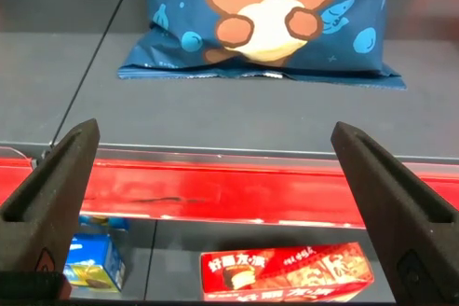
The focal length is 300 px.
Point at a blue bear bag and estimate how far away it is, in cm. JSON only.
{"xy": [267, 19], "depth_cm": 19.2}
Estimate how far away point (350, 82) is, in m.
0.23
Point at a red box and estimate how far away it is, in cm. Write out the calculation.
Position in the image: (286, 271)
Edge pixels: (202, 281), (371, 269)
Size in the image = √((371 - 202)² + (281 - 269)²) = 169 px
Physical size ≈ 24.1 cm
Depth = focal length · physical size / size in the image = 300 · 24.1 / 169 = 42.8 cm
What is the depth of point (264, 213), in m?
0.20
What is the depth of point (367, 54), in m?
0.20
